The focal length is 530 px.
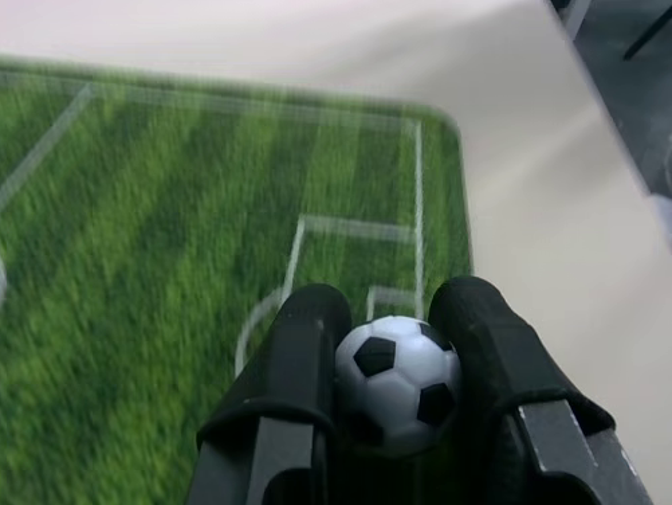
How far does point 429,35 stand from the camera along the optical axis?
21.7 cm

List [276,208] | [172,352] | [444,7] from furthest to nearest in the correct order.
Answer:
[444,7]
[276,208]
[172,352]

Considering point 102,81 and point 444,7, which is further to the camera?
point 444,7

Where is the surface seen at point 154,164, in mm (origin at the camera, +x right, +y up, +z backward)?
(-51, 24, -150)

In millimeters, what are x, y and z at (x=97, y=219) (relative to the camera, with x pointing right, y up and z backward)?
(-60, 8, -134)

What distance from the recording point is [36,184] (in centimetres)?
14.3

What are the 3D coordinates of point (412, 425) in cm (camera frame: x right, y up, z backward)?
(1.1, -2.5, -7.5)

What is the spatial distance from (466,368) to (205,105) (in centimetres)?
13.2

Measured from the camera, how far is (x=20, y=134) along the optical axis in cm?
16.0

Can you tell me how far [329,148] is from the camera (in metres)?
0.157

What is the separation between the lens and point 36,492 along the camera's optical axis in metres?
0.086

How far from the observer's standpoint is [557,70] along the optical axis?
0.659ft

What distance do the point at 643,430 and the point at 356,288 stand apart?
0.064 metres

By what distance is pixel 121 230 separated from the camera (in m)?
0.131

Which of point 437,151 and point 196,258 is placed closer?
point 196,258

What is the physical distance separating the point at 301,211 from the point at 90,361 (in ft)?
0.199

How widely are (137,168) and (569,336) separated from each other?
0.119 m

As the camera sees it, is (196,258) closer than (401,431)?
No

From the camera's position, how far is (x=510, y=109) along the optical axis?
0.584 feet

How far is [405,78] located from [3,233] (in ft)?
0.439

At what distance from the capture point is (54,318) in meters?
0.111

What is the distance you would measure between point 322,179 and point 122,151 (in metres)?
0.059

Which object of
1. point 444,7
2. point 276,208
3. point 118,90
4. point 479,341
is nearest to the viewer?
point 479,341
